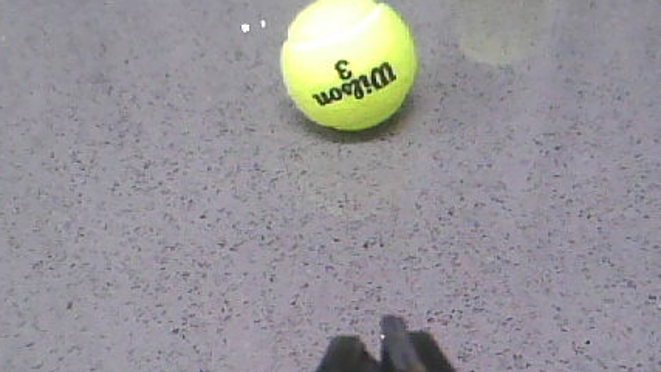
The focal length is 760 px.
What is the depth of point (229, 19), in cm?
49.3
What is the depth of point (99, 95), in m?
0.435
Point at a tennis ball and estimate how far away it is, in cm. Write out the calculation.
Pixel: (350, 55)
Edges: (280, 62), (417, 62)
Size in pixels = 417 - 280 = 137 px
Real size ≈ 6.8 cm
Depth = focal length · real size / size in pixels = 760 · 6.8 / 137 = 37.7 cm
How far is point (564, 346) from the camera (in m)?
0.300
